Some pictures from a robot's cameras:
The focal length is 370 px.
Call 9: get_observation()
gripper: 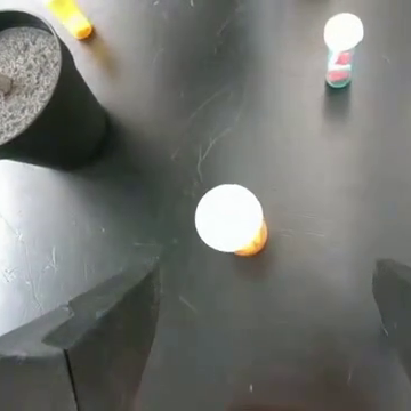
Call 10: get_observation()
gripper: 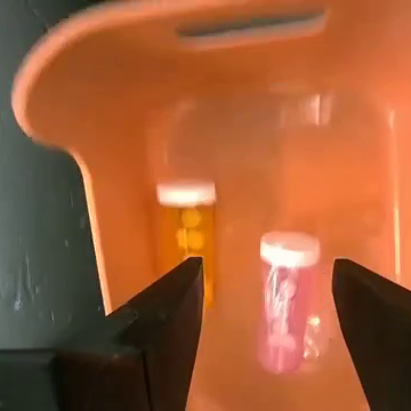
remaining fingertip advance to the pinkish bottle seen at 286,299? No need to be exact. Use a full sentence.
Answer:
Along the tool axis, the pinkish bottle seen at 286,299 sits beyond the tool tip by 6 cm.
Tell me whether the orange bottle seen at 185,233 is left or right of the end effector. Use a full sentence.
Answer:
With respect to the fingers, the orange bottle seen at 185,233 is located on the left.
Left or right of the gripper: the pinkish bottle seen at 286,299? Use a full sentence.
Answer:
Relative to the gripper, the pinkish bottle seen at 286,299 is on the right.
